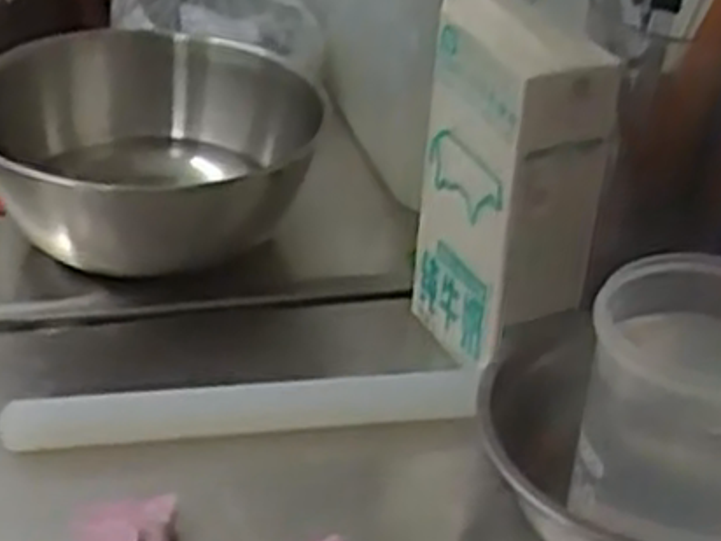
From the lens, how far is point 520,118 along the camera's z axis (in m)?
0.60

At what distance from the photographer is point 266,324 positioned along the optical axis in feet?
2.52

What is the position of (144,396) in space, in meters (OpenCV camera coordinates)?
(-0.113, 0.066, 0.654)

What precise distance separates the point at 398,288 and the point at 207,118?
7.68 inches

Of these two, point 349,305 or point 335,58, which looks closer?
point 349,305

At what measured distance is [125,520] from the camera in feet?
1.92

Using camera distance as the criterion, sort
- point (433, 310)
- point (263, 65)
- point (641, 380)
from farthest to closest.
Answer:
point (263, 65) > point (433, 310) > point (641, 380)

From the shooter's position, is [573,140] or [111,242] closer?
[573,140]

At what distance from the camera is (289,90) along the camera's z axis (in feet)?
2.76

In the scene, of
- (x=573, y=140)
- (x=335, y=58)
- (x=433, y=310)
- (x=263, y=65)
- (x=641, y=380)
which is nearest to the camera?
(x=641, y=380)

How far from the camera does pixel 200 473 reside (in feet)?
2.12

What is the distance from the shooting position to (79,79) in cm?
86.1

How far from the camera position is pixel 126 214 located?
718 millimetres

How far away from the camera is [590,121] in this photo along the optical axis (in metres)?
0.62

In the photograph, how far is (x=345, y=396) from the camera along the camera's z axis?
26.51 inches

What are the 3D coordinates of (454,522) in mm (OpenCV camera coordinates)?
(48, 130, 638)

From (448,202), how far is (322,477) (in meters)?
0.17

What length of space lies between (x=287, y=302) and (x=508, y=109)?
224 mm

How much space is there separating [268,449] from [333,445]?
0.04 meters

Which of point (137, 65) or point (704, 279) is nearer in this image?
point (704, 279)

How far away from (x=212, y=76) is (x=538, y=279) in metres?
0.32

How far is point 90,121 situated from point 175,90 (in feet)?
0.21

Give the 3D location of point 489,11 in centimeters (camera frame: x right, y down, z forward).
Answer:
(6.5, -13.1, 63.5)
